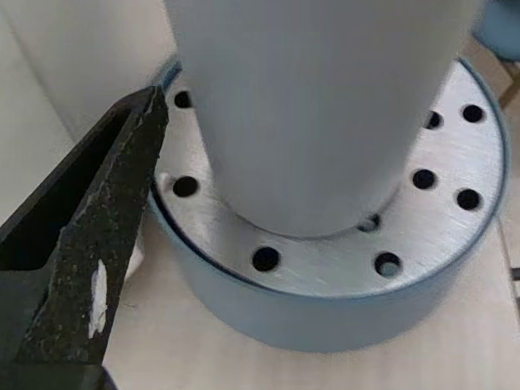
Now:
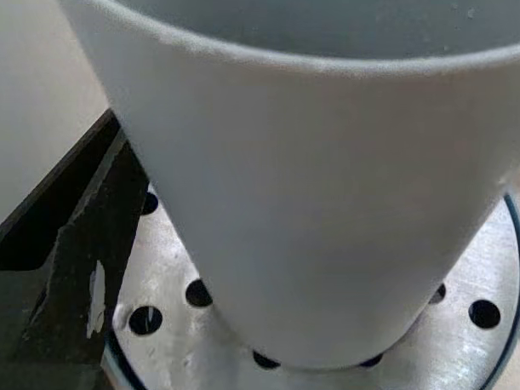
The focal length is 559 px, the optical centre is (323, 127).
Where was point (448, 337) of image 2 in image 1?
[436, 214]
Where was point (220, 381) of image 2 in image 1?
[245, 235]
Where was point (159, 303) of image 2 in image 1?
[197, 175]
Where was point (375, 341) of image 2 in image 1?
[375, 196]
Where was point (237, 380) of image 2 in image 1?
[259, 234]
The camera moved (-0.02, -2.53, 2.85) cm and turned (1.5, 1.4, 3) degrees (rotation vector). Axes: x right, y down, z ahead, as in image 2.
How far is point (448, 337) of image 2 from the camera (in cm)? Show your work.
Same point in image 1: (436, 214)
Lens distortion: small
Corrected for the turn = (436, 214) rotated by (-1.5, -1.4, -3) degrees = (427, 223)
Disparity in y = 223 - 337 = -114 px
Pixels from centre = 223 - 127 = 96 px
Depth = (focal length * move down - pixels from centre * move ahead) / disparity = (559 * (-2.53) - 96 * 2.85) / (-114) = (-1414.27 - 273.6) / (-114) = -1687.87 / (-114) = 14.8 cm
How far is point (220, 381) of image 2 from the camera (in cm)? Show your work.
Same point in image 1: (245, 235)
Lens distortion: small
Corrected for the turn = (245, 235) rotated by (-1.5, -1.4, -3) degrees = (237, 255)
Disparity in y = 255 - 381 = -126 px
Pixels from centre = 255 - 127 = 128 px
Depth = (focal length * move down - pixels from centre * move ahead) / disparity = (559 * (-2.53) - 128 * 2.85) / (-126) = (-1414.27 - 364.8) / (-126) = -1779.07 / (-126) = 14.1 cm
